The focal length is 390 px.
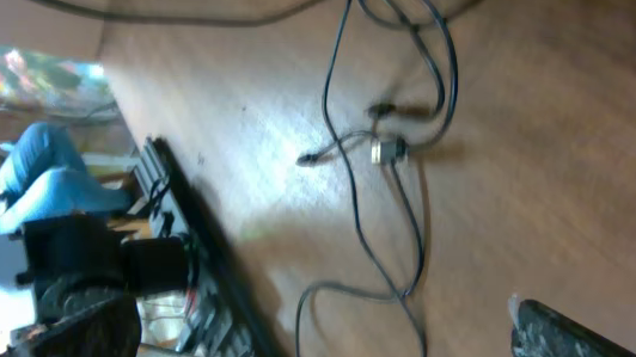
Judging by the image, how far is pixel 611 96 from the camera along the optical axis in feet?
0.600

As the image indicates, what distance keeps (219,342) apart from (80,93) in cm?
245.1

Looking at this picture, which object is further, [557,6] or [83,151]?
[83,151]

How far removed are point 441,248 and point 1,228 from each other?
5.365 ft

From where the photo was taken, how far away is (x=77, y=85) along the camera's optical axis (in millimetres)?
2314

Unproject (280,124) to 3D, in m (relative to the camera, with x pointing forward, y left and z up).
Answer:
(0.361, 0.035, 0.050)

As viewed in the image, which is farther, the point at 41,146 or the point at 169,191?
the point at 41,146

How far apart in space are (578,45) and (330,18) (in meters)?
0.187

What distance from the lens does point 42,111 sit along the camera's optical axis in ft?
7.265

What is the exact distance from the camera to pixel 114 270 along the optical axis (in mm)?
339

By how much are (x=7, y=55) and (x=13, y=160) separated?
3.020 feet

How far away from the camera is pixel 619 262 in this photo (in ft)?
0.590

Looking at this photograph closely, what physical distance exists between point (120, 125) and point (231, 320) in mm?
2408

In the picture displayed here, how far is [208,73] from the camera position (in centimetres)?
45.5

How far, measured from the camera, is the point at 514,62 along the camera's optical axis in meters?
0.215

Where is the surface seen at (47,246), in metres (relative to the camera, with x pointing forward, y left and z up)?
(0.324, 0.223, -0.056)

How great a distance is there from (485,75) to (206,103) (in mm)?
328

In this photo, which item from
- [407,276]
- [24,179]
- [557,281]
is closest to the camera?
[557,281]

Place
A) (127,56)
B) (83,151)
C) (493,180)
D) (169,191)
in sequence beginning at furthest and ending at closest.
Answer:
(83,151), (127,56), (169,191), (493,180)

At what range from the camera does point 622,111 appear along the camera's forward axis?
0.180m

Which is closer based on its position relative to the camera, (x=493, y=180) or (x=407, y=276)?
(x=493, y=180)

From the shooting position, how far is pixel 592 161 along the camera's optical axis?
0.188 m

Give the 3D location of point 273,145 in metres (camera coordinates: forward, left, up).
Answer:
(0.368, 0.042, 0.032)
